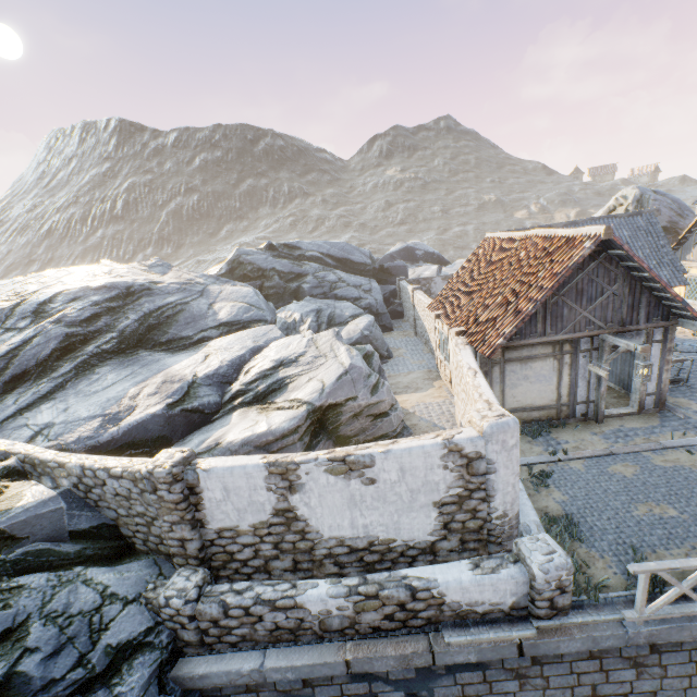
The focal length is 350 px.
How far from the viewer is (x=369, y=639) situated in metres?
6.02

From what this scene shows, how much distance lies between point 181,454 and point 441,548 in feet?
17.3

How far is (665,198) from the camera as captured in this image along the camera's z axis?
23547 millimetres

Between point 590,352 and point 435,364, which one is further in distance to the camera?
point 435,364

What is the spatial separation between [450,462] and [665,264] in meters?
15.7

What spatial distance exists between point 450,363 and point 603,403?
521cm

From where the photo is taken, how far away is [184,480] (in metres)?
6.29

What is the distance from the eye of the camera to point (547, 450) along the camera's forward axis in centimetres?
1019

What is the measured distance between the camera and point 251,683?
5.95 m

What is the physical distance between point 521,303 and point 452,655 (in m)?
8.35

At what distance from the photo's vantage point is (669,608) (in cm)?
567

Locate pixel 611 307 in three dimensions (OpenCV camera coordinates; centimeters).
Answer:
(757, -118, 1003)

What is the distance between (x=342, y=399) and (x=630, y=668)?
7.61 metres

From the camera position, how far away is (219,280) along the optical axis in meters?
20.7

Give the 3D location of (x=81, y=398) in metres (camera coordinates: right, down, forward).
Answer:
(-8.48, 1.57, 11.05)

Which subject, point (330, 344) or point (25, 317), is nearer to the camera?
point (330, 344)

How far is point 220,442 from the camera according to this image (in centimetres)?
912

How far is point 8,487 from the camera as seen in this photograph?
23.3ft

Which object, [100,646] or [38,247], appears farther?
[38,247]

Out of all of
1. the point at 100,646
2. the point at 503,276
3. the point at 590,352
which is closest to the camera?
the point at 100,646

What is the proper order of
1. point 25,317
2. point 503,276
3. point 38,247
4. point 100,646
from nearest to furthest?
1. point 100,646
2. point 503,276
3. point 25,317
4. point 38,247

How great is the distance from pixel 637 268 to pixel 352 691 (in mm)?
11629

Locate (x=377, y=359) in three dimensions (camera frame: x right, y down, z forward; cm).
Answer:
(112, 44, 1355)
